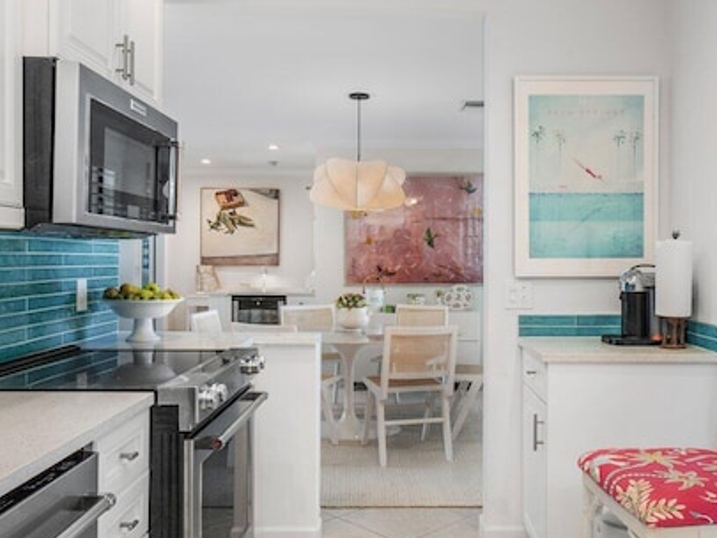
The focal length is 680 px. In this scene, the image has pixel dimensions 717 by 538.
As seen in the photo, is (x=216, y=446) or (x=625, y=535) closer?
(x=216, y=446)

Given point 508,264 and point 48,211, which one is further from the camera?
point 508,264

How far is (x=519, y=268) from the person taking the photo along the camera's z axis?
2.86 m

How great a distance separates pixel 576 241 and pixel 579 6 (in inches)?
40.1

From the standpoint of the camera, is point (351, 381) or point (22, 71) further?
point (351, 381)

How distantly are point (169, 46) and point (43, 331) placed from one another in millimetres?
2176

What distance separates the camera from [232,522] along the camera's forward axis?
2.18 m

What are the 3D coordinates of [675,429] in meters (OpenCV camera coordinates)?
(1.12, 0.57, 2.29)

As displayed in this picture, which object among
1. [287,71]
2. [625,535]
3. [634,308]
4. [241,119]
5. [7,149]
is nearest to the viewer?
[7,149]

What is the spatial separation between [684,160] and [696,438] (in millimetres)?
1123

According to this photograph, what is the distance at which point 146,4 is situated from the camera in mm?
2349

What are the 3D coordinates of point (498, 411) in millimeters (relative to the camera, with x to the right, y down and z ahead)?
(609, 618, 2883)

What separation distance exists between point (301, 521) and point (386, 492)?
0.76 metres

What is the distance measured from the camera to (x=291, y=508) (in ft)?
9.49

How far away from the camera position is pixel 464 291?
6.76 m

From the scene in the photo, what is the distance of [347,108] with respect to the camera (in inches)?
213

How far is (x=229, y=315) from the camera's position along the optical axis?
7944 mm

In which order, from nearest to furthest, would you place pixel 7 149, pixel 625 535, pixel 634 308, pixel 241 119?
1. pixel 7 149
2. pixel 625 535
3. pixel 634 308
4. pixel 241 119

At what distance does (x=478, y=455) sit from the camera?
4193mm

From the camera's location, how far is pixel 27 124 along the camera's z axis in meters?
1.75

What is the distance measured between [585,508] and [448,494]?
1.51 metres

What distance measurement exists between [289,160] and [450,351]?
4.10m

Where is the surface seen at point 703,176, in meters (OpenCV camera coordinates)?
(1.32, -0.36, 2.48)
